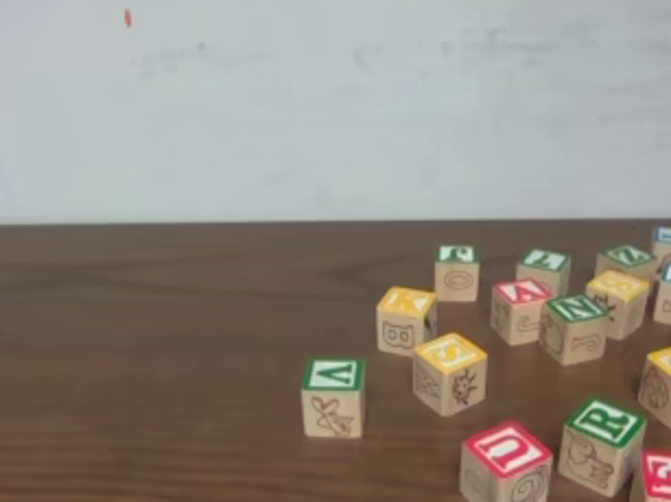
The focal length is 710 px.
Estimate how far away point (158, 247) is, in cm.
57.4
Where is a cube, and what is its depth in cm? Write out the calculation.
Position in the image: (505, 459)
Endpoints: (461, 493), (549, 453)
Span in the image = √((549 - 461)² + (493 - 453)²) = 97 px
Physical span ≈ 4.5 cm
Depth = focal length · physical span / span in the image = 710 · 4.5 / 97 = 32.9 cm
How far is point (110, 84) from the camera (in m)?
0.562
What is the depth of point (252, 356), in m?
0.436
